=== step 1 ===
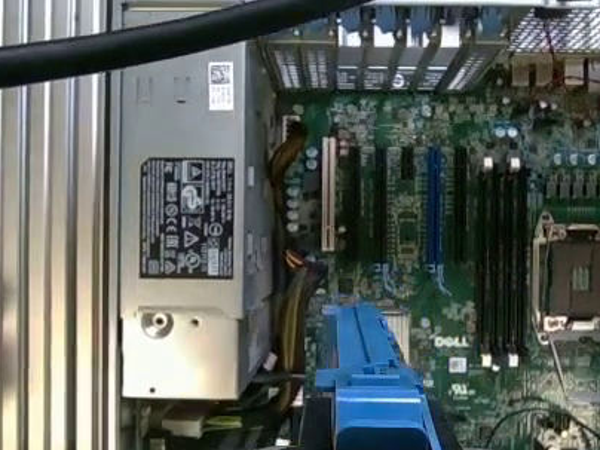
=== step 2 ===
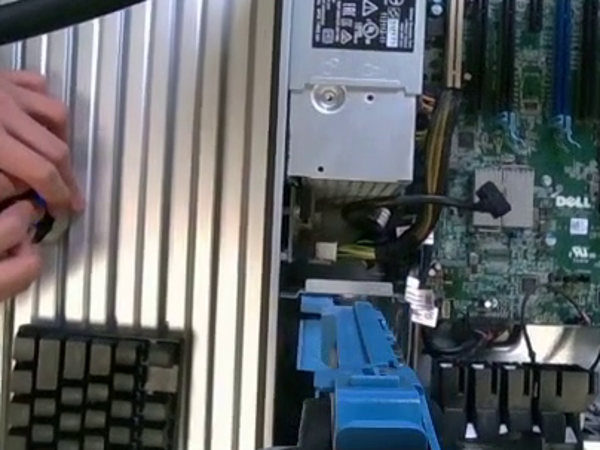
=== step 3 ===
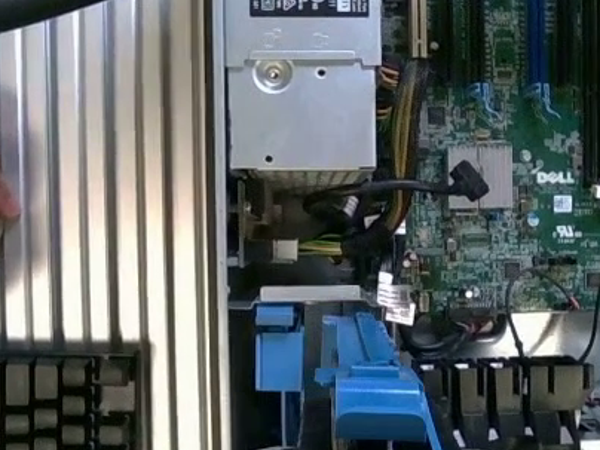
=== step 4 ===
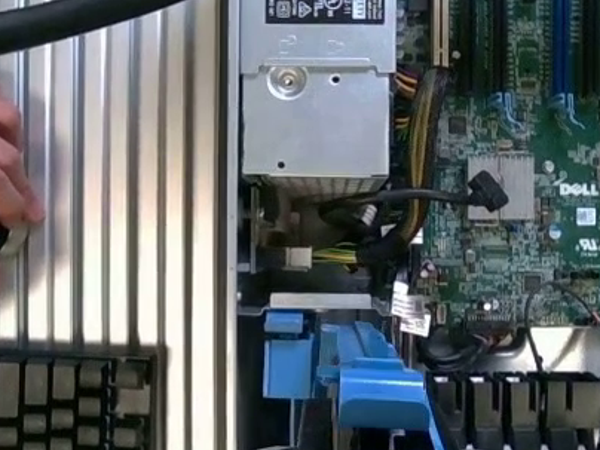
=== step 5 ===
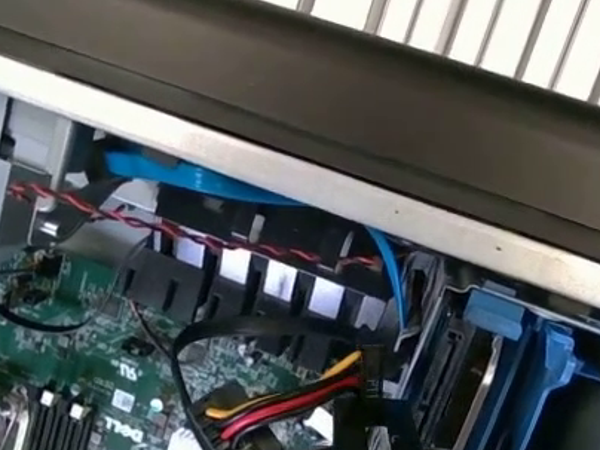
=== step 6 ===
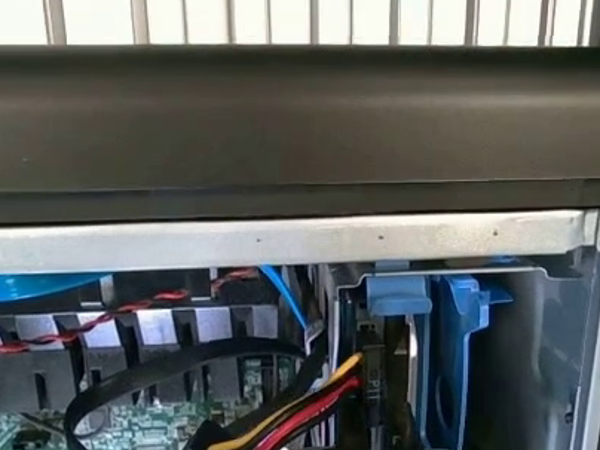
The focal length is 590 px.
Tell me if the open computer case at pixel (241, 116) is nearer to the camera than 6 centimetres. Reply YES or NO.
NO
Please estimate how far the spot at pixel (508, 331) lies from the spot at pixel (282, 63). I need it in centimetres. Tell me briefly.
That's roughly 13.5 centimetres.
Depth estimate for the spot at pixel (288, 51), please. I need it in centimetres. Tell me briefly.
Depth: 13.5 centimetres.
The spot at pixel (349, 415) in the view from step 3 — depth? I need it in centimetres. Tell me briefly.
It's roughly 11.8 centimetres from the lens.
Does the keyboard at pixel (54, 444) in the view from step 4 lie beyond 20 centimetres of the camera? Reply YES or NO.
YES
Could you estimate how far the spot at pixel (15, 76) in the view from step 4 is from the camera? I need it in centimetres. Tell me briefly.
I'd say 43.5 centimetres.
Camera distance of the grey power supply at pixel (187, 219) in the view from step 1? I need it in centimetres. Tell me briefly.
About 31.5 centimetres.
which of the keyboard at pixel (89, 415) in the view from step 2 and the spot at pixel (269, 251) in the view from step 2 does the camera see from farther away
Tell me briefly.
The more distant is the keyboard at pixel (89, 415) in the view from step 2.
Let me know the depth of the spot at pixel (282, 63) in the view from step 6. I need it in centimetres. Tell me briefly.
That's 13.2 centimetres.
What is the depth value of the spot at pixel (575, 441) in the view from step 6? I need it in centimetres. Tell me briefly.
Its depth is about 16.3 centimetres.
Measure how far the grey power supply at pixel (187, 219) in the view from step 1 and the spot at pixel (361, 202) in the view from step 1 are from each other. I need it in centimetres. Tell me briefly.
17.9 centimetres or so.
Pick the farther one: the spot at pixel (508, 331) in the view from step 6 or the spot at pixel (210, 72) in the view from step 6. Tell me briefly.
the spot at pixel (508, 331) in the view from step 6
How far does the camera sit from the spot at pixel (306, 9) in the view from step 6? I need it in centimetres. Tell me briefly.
The depth is 29.5 centimetres.
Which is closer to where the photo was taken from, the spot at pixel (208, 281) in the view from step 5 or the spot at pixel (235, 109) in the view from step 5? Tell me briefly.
Closer: the spot at pixel (235, 109) in the view from step 5
